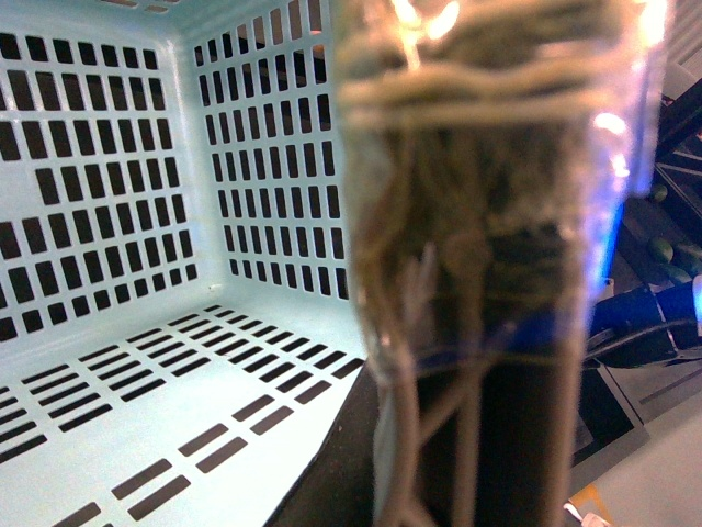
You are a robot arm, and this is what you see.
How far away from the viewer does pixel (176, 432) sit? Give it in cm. 22.8
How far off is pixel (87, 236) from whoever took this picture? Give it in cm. 29.1
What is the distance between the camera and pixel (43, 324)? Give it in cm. 27.9
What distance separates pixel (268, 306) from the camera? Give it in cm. 33.3
